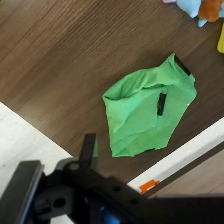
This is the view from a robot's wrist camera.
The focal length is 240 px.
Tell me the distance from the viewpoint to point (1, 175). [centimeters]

The camera is 152cm from point (1, 175).

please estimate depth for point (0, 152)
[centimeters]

That's 144cm.

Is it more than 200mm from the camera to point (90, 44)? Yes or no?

yes

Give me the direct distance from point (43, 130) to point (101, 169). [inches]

It comes to 6in.

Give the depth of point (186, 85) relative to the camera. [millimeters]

Estimated at 452mm.

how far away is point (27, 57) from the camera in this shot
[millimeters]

Its depth is about 454mm.

